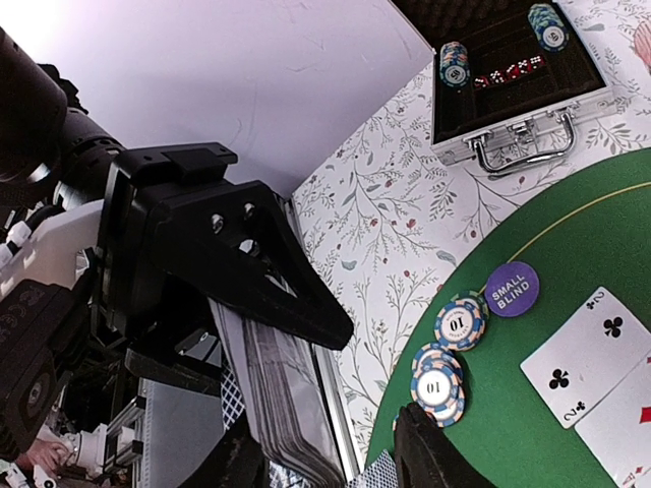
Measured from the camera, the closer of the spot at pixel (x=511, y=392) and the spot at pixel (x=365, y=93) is the spot at pixel (x=511, y=392).
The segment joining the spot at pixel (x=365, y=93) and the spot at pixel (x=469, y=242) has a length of 39.3 cm.
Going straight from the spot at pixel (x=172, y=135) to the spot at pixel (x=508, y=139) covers 53.1 cm.
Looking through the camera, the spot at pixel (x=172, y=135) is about 55.9 cm away.
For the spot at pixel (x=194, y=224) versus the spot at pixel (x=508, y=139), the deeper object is the spot at pixel (x=508, y=139).
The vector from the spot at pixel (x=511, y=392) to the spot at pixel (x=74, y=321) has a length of 25.8 cm.
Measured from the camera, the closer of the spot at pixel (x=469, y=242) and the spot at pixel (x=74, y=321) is the spot at pixel (x=74, y=321).
